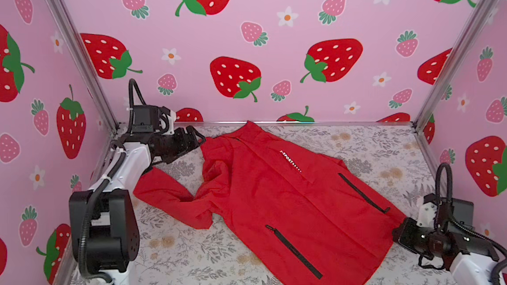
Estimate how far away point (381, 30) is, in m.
0.993
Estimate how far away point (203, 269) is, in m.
0.884
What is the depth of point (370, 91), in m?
1.163
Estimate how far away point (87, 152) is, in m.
1.045
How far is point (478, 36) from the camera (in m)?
0.958
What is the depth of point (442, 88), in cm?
112.5
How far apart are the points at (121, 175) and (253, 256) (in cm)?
47.0
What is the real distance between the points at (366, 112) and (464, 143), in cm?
35.3
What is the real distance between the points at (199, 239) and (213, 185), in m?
0.161
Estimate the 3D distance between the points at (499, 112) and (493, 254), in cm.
49.1
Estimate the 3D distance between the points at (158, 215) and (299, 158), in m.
0.475
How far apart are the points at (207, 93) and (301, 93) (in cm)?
33.9
